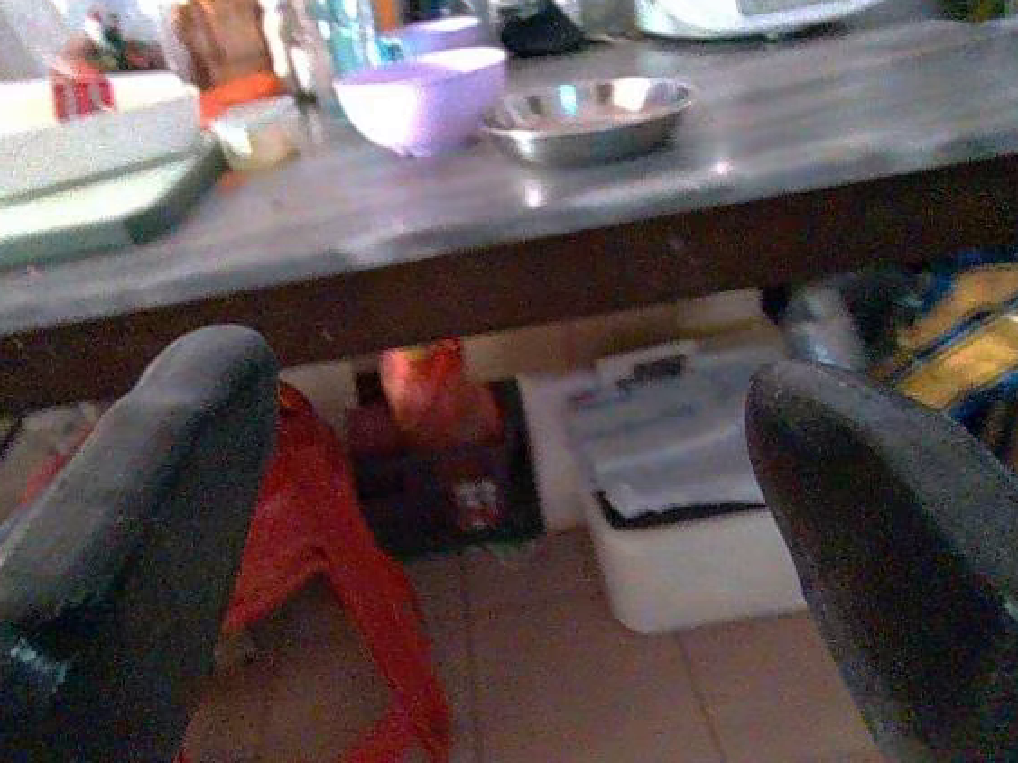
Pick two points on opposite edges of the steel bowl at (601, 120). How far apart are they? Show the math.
Actual size ≈ 12.9 cm
Edge pixels: (486, 134), (682, 111)
Size in pixels = √((682 − 486)² + (134 − 111)²) = 197 px
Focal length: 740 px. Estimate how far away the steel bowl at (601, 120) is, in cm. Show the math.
Depth = focal length × actual size ÷ size in pixels = 740 × 12.9 ÷ 197 = 48.5 cm
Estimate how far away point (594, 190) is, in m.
0.45
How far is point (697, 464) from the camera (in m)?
0.87
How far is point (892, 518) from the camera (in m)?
0.07
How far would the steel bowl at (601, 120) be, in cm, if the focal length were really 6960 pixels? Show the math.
Depth = focal length × actual size ÷ size in pixels = 6960 × 12.9 ÷ 197 = 455.8 cm
